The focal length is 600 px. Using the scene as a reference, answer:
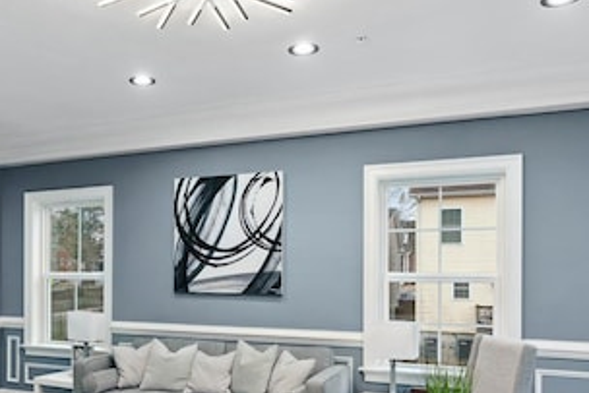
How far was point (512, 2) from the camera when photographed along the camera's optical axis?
3.21m

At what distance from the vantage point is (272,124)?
15.6 ft

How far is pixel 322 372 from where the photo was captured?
410cm

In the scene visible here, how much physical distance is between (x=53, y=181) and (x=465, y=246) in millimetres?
3791

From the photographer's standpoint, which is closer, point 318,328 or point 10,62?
point 10,62

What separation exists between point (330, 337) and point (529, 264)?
57.8 inches

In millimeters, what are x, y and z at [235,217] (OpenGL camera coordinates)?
(-503, -187, -4901)

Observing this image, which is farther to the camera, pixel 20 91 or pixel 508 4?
pixel 20 91

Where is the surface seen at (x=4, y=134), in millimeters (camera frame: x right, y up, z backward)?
(-2759, 589, -5456)

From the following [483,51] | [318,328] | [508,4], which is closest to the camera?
[508,4]

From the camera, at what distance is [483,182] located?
14.7ft

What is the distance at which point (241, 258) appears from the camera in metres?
4.85

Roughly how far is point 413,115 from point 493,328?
63.1 inches

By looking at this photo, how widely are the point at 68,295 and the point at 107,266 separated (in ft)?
2.28

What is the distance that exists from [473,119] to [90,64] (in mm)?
2639

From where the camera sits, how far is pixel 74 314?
4889mm

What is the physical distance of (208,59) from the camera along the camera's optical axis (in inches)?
150

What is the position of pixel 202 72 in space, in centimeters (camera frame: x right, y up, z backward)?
(-63, 81, -404)

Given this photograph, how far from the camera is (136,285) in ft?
17.0

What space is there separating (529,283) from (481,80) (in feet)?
4.58

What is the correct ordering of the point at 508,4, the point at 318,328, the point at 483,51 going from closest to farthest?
the point at 508,4
the point at 483,51
the point at 318,328

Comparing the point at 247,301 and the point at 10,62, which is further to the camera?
the point at 247,301

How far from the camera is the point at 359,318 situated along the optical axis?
4499 millimetres
